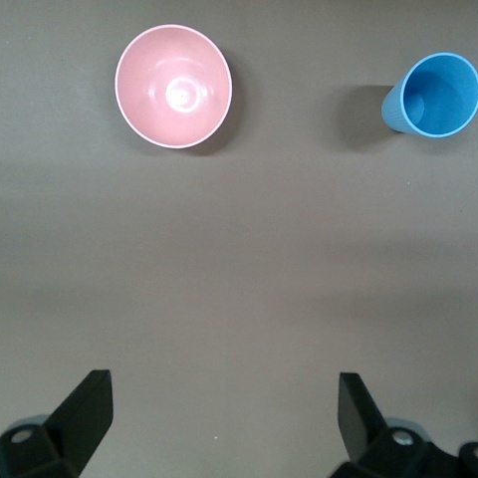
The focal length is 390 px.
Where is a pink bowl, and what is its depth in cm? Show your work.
Location: (173, 80)
Edges: (173, 25), (173, 147)
Span in the image = 147 - 25 = 122 px
Real span ~ 13.7 cm
Depth = focal length * real span / span in the image = 390 * 13.7 / 122 = 43.8 cm
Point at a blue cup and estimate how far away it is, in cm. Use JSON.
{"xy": [434, 102], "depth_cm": 46.9}
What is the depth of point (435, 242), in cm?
53.0
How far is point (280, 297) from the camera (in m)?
0.55
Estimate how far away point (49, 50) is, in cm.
48.6
